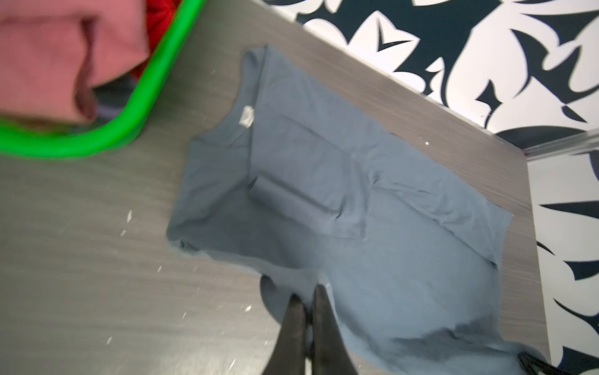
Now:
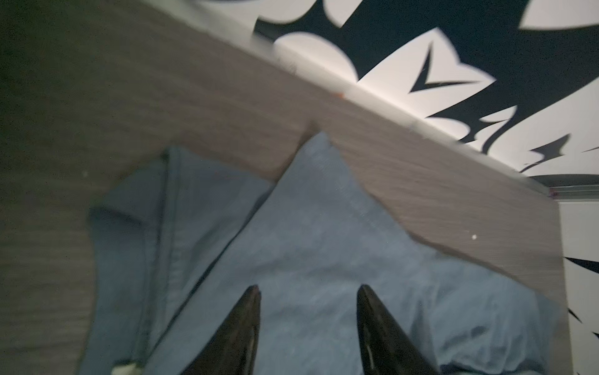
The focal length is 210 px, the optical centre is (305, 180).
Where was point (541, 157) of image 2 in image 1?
[488, 107]
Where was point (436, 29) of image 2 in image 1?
[377, 11]
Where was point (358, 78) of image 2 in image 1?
[347, 43]
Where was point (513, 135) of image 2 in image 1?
[455, 84]
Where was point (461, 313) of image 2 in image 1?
[410, 175]
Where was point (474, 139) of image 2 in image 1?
[431, 90]
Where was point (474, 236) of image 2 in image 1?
[426, 143]
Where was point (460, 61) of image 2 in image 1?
[396, 28]
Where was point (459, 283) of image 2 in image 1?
[409, 158]
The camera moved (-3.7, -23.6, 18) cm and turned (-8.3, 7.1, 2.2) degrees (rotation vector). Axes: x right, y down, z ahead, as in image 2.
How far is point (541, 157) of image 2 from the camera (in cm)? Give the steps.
Match in image 1: (488, 107)
Lens distortion: small
Corrected for the turn = (488, 107) rotated by (8.3, -7.1, -2.2) degrees = (453, 73)
Disparity in x = 453 - 541 = -88 px
Pixels from centre = 453 - 305 = 148 px
Depth = (focal length * move right - pixels from centre * move ahead) / disparity = (210 * (-3.7) - 148 * 18) / (-88) = (-777 - 2664) / (-88) = -3441 / (-88) = 39.1 cm
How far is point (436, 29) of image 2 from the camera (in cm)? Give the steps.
Match in image 1: (377, 11)
Lens distortion: small, but non-square pixels can throw off triangulation
Estimated depth ~ 18.2 cm
